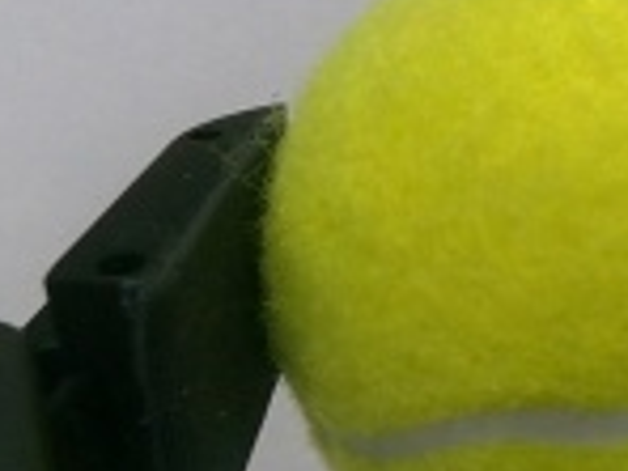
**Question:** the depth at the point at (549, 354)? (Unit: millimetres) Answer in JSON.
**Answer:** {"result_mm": 74}

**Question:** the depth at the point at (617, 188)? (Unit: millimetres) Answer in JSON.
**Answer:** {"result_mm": 72}

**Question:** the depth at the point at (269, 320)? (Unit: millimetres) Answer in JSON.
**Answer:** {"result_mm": 99}

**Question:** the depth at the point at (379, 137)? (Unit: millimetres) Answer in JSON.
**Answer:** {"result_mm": 83}

